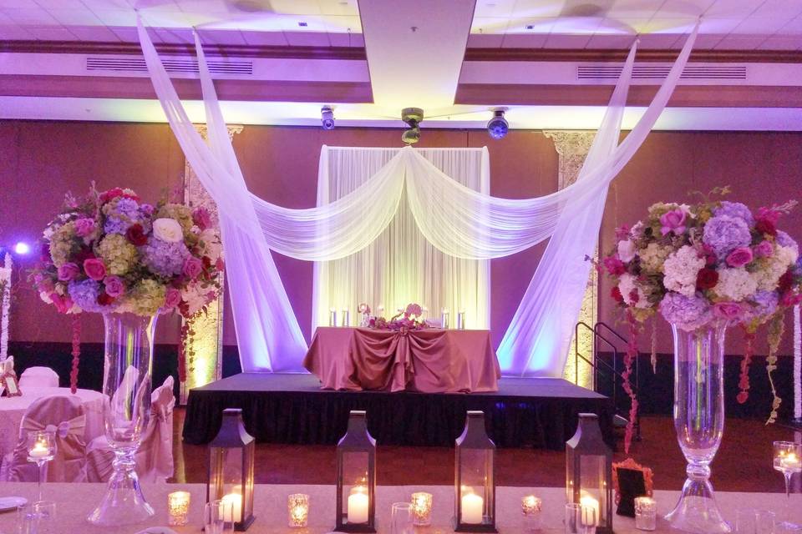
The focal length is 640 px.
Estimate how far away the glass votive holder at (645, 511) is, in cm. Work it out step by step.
Opposite edges: (645, 496), (645, 531)
Actual span ≈ 9.0 cm
Apparent span = 531 − 496 = 35 px
Distance from the camera = focal length × actual span / apparent span = 640 × 9.0 / 35 = 164.6 cm
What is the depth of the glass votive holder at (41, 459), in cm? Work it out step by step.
Opposite edges: (41, 430), (41, 503)
Actual span ≈ 22.1 cm
Apparent span = 503 − 430 = 73 px
Distance from the camera = focal length × actual span / apparent span = 640 × 22.1 / 73 = 193.8 cm
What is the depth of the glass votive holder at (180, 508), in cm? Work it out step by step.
Opposite edges: (179, 490), (179, 526)
Actual span ≈ 9.2 cm
Apparent span = 526 − 490 = 36 px
Distance from the camera = focal length × actual span / apparent span = 640 × 9.2 / 36 = 163.6 cm
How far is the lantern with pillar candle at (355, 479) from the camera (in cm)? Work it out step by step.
Opposite edges: (355, 410), (355, 532)
Actual span ≈ 30.9 cm
Apparent span = 532 − 410 = 122 px
Distance from the camera = focal length × actual span / apparent span = 640 × 30.9 / 122 = 162.1 cm
